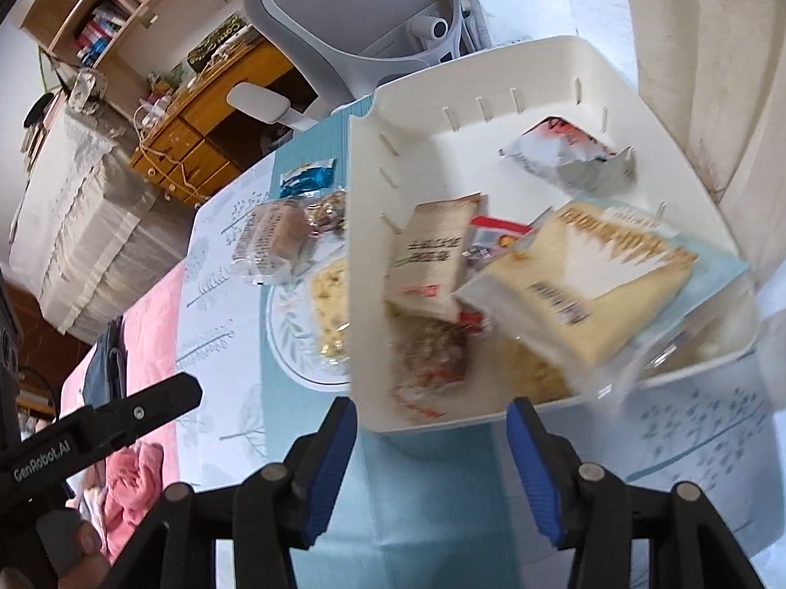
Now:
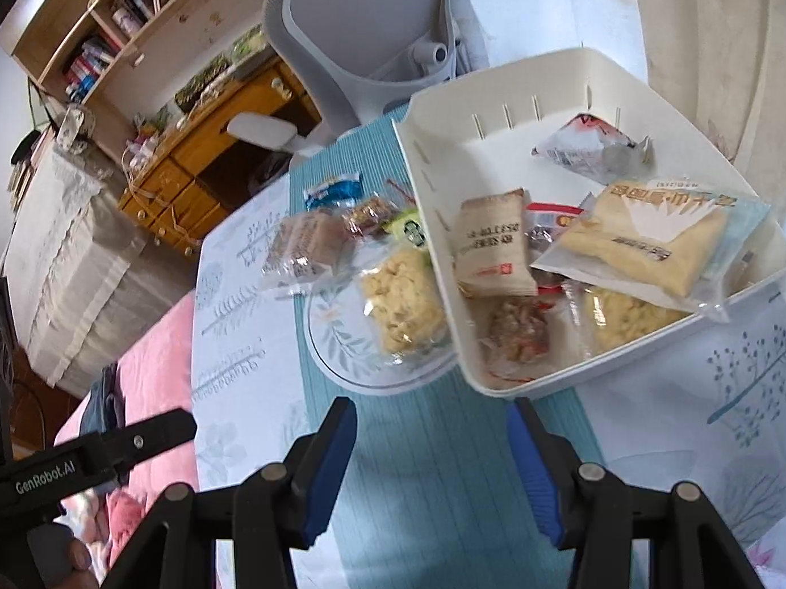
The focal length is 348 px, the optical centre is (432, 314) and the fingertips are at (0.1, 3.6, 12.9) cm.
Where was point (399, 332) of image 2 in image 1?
[332, 338]
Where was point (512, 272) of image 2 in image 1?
[437, 295]
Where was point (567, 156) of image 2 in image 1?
[529, 165]
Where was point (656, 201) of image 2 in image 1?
[605, 238]
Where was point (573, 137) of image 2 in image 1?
[534, 145]
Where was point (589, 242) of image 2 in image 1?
[510, 282]
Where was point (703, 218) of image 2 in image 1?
[645, 275]
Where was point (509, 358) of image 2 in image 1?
[418, 384]
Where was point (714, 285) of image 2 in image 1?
[634, 359]
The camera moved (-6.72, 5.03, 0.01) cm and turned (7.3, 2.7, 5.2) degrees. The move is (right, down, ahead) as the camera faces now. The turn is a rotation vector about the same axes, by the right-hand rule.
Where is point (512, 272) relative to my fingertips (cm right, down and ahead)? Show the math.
In image 1: (437, 295)
Lens distortion: small
Corrected for the turn = (437, 295) rotated by (-7.3, -2.7, -5.2) degrees = (421, 340)
Disparity in x = 421 - 512 = -91 px
Pixels from centre = 421 - 432 = -11 px
Depth = (focal length * move right - pixels from centre * move ahead) / disparity = (348 * (-6.72) - (-11) * 0.01) / (-91) = (-2338.56 - (-0.11)) / (-91) = -2338.45 / (-91) = 25.7 cm
Right of the camera = (x - centre x) * depth / focal length = (512 - 432) * 25.7 / 348 = 5.9 cm
Down from the camera = (y - centre y) * depth / focal length = (272 - 314) * 25.7 / 348 = -3.1 cm
From the fingertips = (right, down, depth) - fingertips = (5.9, -3.1, 25.7) - (0.1, 3.6, 12.9) = (5.8, -6.7, 12.8) cm
If I closed now, would that point be between the fingertips? no
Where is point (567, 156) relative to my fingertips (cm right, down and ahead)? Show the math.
In image 1: (529, 165)
Lens distortion: too large to triangulate
Depth ≈ 28.1 cm
Right of the camera ≈ 12.4 cm
Down from the camera ≈ -14.6 cm
From the fingertips = (right, down, depth) - fingertips = (12.4, -14.6, 28.1) - (0.1, 3.6, 12.9) = (12.3, -18.2, 15.2) cm
If I closed now, would that point be between the fingertips? no
